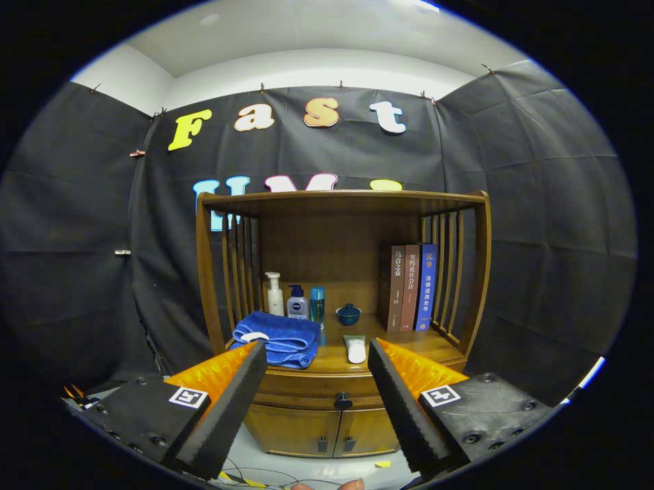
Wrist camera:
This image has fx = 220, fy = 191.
Q1. Camera-wise, the small dark knob at pixel (343, 400) or the wooden cabinet at pixel (342, 286), which is closer? Tell me briefly.
A1. Closer: the small dark knob

Q2. How much more remote from the camera is the small blue-capped bottle at pixel (297, 303) than the white tube at pixel (355, 348)? Tell me briefly.
A2. About 16.8 cm further away.

Q3. Quick one: depth of the dark blue lidded cup at pixel (347, 313)? Tell me briefly.
A3. 59.5 cm.

Q4. Please report the distance between the lens and the countertop at pixel (421, 343). Answer in a sentence.
A4. The depth is 45.9 cm.

Q5. How far away does point (153, 354) sit from the point where this was shot? Tell me briefly.
A5. Roughly 94.1 cm.

Q6. The folded blue towel at pixel (277, 339) is it farther from camera than point (449, 184)? Answer yes or no.
A6. No.

